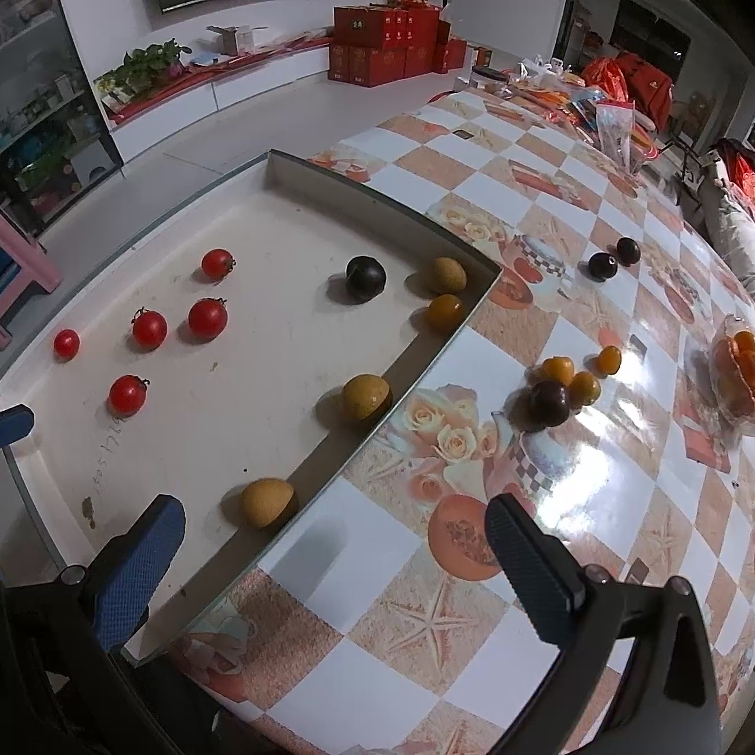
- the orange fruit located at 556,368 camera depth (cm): 19
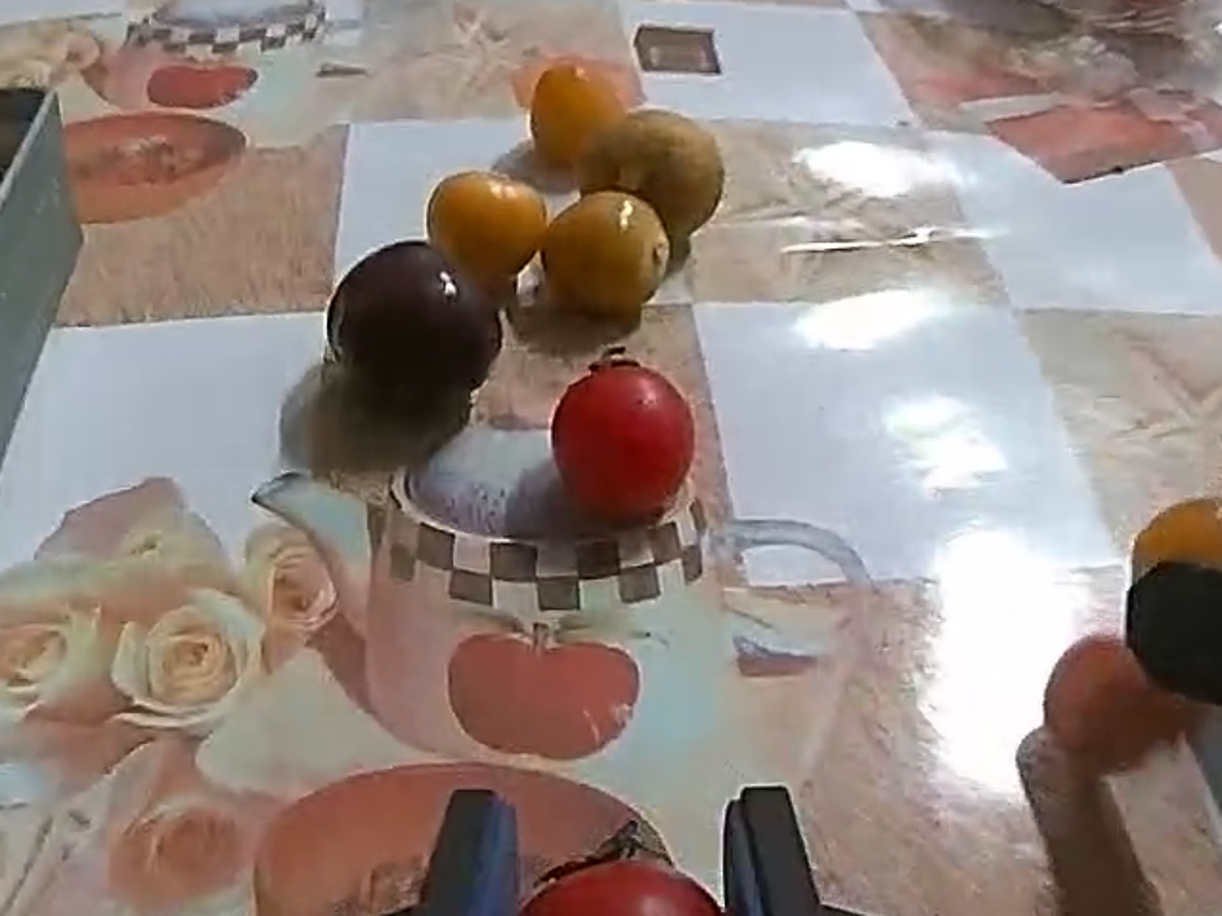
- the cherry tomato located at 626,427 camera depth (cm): 17
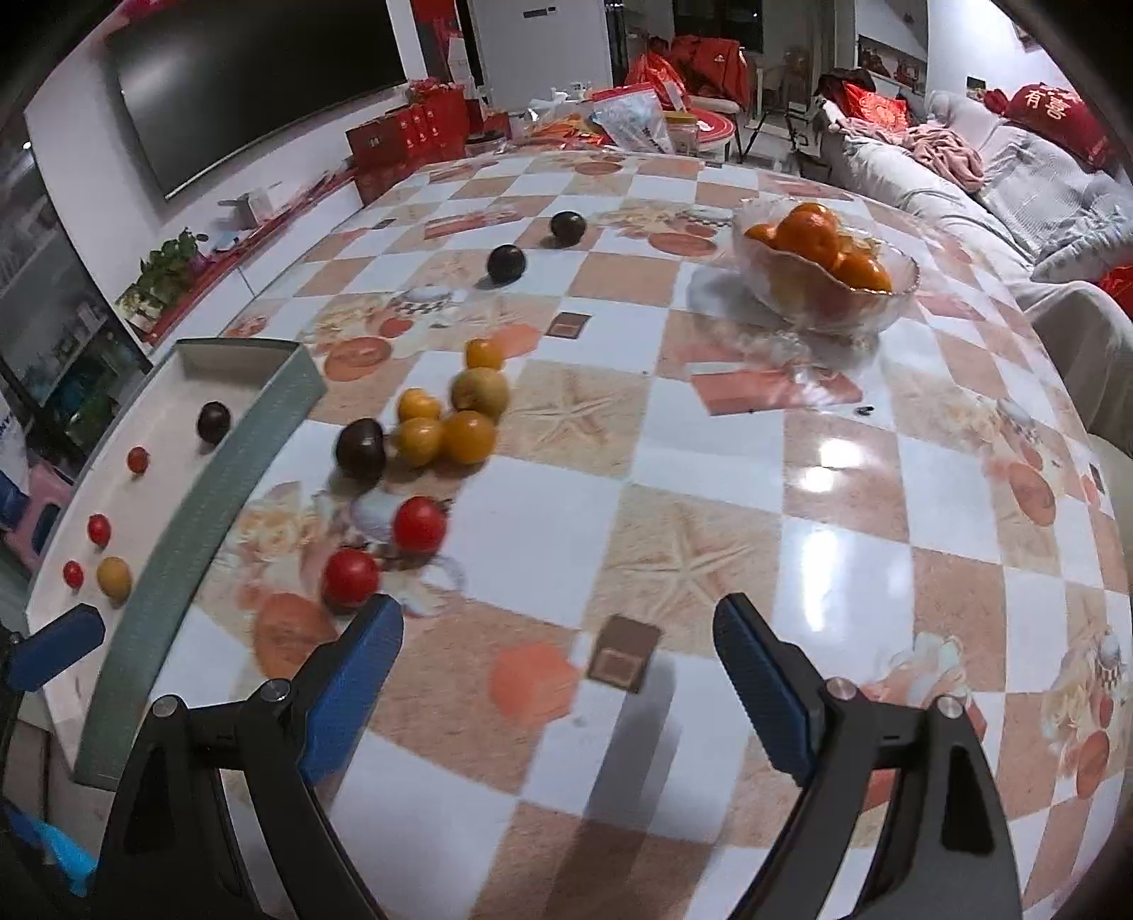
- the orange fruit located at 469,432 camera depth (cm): 18
